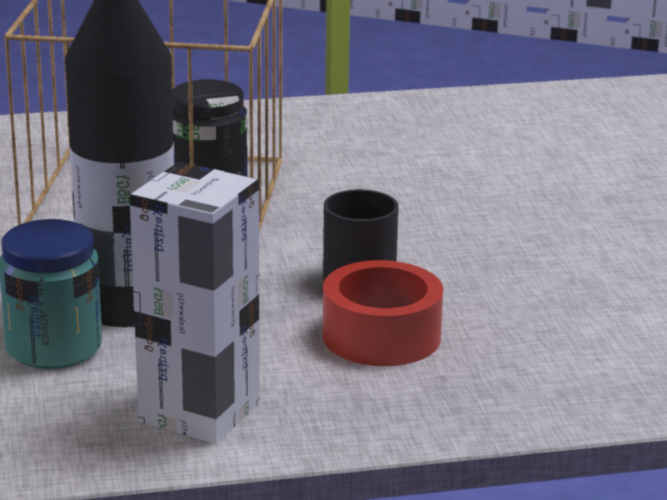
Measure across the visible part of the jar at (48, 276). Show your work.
Real size ≈ 12.5 cm
Endpoints: (46, 219), (53, 369)
Size in pixels = sqrt((53 - 46)^2 + (369 - 219)^2) = 150 px
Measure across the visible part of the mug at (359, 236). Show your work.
Real size ≈ 6.5 cm
Endpoints: (323, 236), (397, 236)
Size in pixels = 397 - 323 = 74 px
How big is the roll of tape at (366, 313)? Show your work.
Real size ≈ 10.0 cm
Endpoints: (323, 313), (441, 313)
Size in pixels = 441 - 323 = 118 px
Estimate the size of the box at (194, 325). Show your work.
Real size ≈ 21.2 cm
Endpoints: (194, 165), (195, 437)
Size in pixels = sqrt((195 - 194)^2 + (437 - 165)^2) = 272 px
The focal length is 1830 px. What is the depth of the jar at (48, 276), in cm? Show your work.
Depth = focal length * real size / size in pixels = 1830 * 12.5 / 150 = 152.5 cm
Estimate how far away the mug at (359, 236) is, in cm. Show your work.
Depth = focal length * real size / size in pixels = 1830 * 6.5 / 74 = 160.7 cm
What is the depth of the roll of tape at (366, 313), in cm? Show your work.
Depth = focal length * real size / size in pixels = 1830 * 10.0 / 118 = 155.1 cm
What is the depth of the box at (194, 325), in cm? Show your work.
Depth = focal length * real size / size in pixels = 1830 * 21.2 / 272 = 142.6 cm
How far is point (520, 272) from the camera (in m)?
1.69
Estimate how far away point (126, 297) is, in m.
1.57
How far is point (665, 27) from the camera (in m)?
4.68
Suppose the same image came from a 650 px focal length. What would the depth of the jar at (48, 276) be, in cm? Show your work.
Depth = focal length * real size / size in pixels = 650 * 12.5 / 150 = 54.2 cm
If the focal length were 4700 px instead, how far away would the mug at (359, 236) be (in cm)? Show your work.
Depth = focal length * real size / size in pixels = 4700 * 6.5 / 74 = 412.8 cm
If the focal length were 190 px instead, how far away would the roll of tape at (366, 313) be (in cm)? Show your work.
Depth = focal length * real size / size in pixels = 190 * 10.0 / 118 = 16.1 cm
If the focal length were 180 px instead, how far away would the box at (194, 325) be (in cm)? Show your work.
Depth = focal length * real size / size in pixels = 180 * 21.2 / 272 = 14.0 cm
